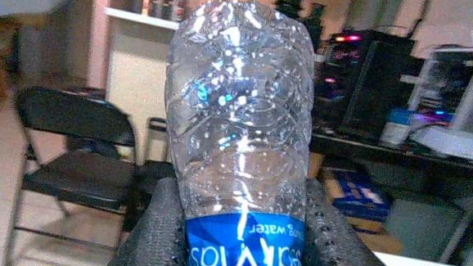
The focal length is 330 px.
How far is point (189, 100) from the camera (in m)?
0.085
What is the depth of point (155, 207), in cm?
8.0
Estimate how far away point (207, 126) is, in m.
0.082
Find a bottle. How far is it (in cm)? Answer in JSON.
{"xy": [239, 83], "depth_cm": 8.4}
